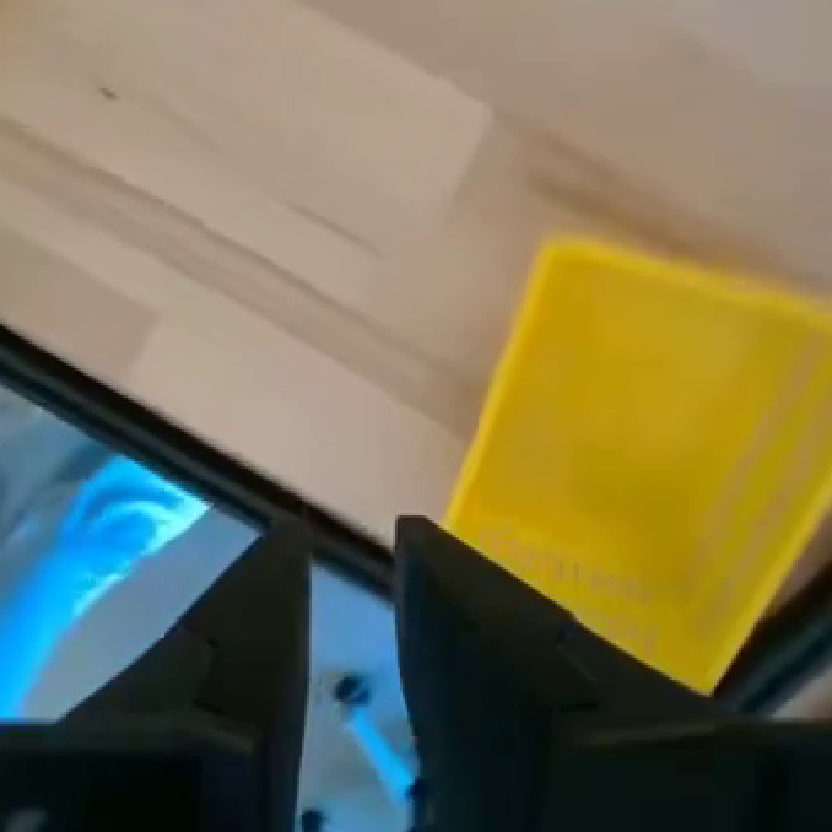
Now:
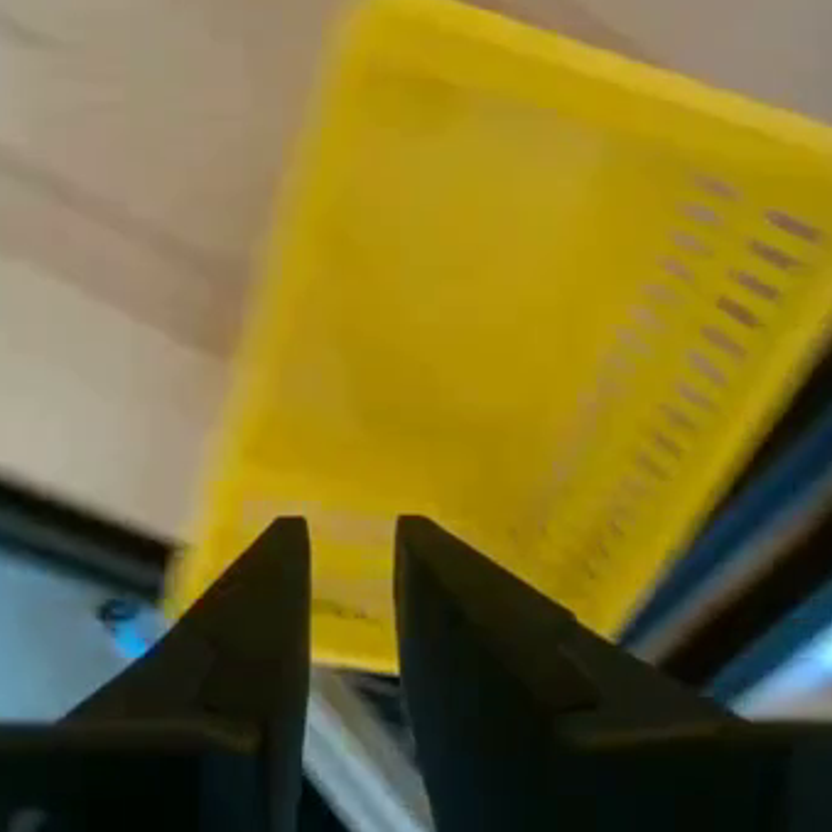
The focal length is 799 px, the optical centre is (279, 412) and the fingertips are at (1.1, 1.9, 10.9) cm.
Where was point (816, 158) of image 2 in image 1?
out of view
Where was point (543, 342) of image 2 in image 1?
[700, 444]
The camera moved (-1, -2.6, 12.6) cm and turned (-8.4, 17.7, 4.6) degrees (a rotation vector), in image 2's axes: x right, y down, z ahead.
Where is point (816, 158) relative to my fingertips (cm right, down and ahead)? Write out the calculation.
In image 1: out of view, so can't triangulate
Depth by eye ≈ 14.2 cm
Right of the camera ≈ 9.7 cm
Down from the camera ≈ -4.6 cm
From the fingertips = (right, down, depth) − fingertips = (9.7, -4.6, 14.2) − (1.1, 1.9, 10.9) = (8.6, -6.5, 3.3) cm
Between the fingers? no
